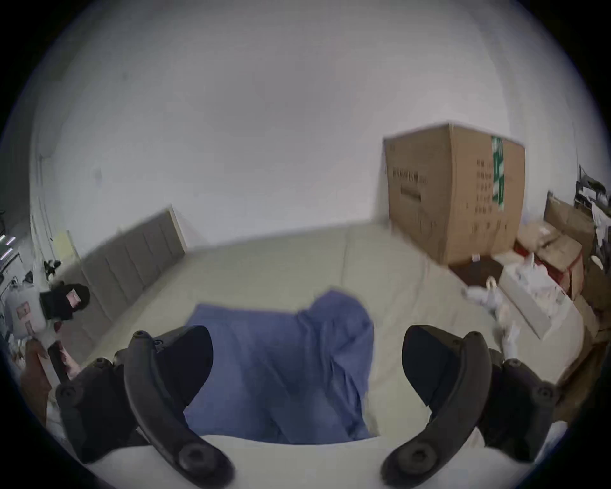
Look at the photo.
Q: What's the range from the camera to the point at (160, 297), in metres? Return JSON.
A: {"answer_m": 0.667}
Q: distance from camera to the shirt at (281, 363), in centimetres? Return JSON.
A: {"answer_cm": 35.8}
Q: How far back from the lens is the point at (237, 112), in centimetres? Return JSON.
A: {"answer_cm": 85.4}
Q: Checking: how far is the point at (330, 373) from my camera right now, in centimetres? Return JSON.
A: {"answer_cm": 31.5}
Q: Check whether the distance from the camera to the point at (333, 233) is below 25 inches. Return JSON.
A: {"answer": false}
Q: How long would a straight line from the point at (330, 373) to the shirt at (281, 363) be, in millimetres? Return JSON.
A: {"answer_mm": 116}
